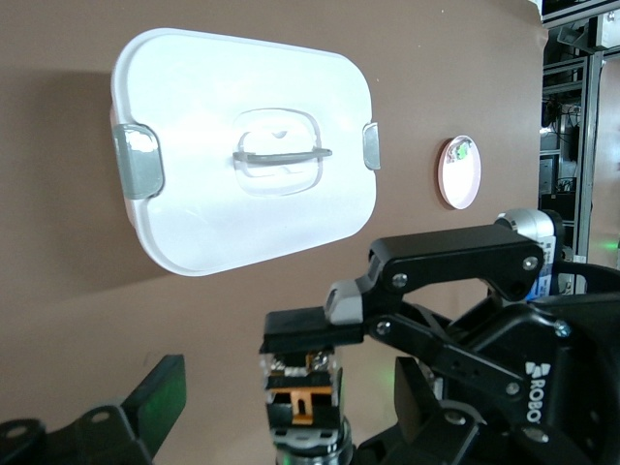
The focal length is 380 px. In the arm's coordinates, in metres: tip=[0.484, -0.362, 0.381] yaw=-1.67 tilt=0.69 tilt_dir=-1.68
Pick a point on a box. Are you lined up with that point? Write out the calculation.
Box: pixel (242, 160)
Going straight down, the gripper lands at: (289, 378)
Offset right in the picture ≈ 0.110 m (measured parallel to the ground, though from here the point appears left of the landing spot)
Offset up in the picture ≈ 0.121 m
Picture right, in the arm's axes = (cos(yaw), sin(yaw)) = (cos(-1.67), sin(-1.67)) = (-0.099, -0.995)
Picture up, in the arm's axes = (-sin(yaw), cos(yaw)) = (0.995, -0.099)
Move = offset right × picture right + offset up × picture up = 0.110 × (-0.099, -0.995) + 0.121 × (0.995, -0.099) = (0.110, -0.121) m
Goal = tip + move = (0.484, -0.362) + (0.110, -0.121) = (0.594, -0.483) m
Distance to move = √(0.110² + (-0.121)²) = 0.164 m
Lined up (within 0.02 m)? 0.164 ≥ 0.02, so no
